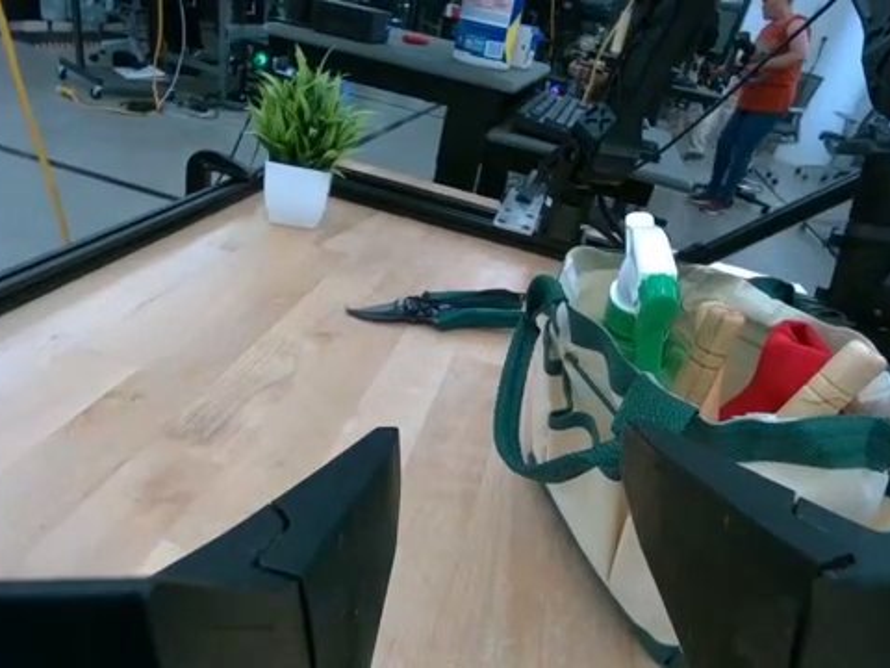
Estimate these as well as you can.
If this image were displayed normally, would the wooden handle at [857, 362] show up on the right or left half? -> Right
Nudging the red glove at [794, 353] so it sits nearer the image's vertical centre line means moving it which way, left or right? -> Left
